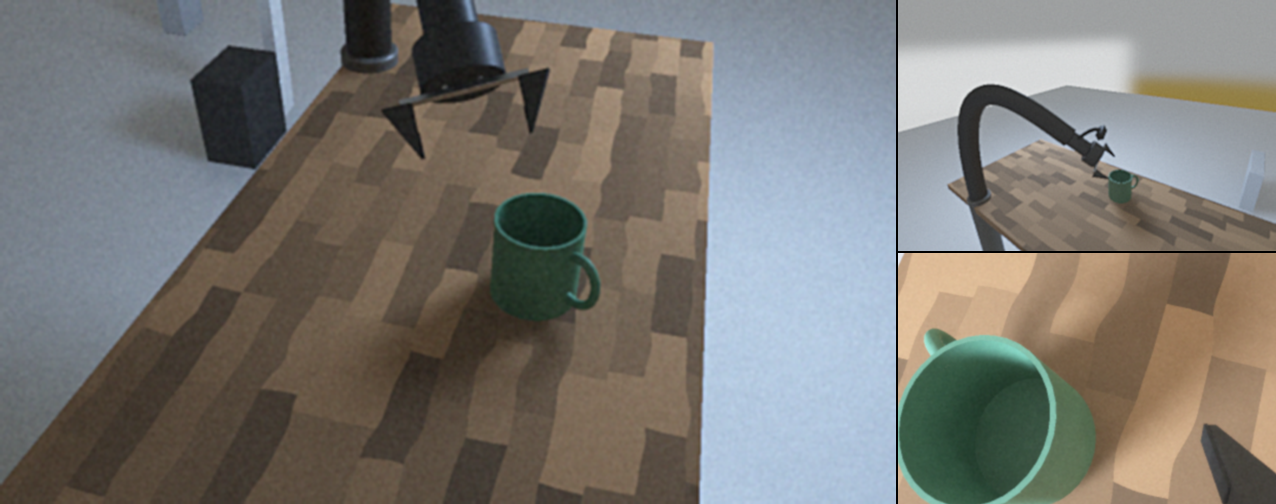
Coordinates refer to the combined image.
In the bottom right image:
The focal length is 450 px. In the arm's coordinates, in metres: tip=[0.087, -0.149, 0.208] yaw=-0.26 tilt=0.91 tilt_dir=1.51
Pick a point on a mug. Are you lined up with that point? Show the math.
Mug: at (990, 427)
Spot straight below the gripper: (1124, 464)
Gap right in the image: about -0.094 m
Gap up in the image: about 0.028 m
Image right, in the arm's axes = (cos(yaw), sin(yaw)) = (cos(-0.26), sin(-0.26)) = (0.966, -0.257)
Image up, in the arm's axes = (-sin(yaw), cos(yaw)) = (0.257, 0.966)
Move = gap right * image right + gap up * image up = -0.094 * (0.966, -0.257) + 0.028 * (0.257, 0.966) = (-0.084, 0.051) m
New position = tip + move = (0.087, -0.149) + (-0.084, 0.051) = (0.003, -0.098) m
Length of the move = sqrt((-0.084)^2 + 0.051^2) = 0.098 m
Lined up (within 0.02 m)? 0.098 >= 0.02, so no
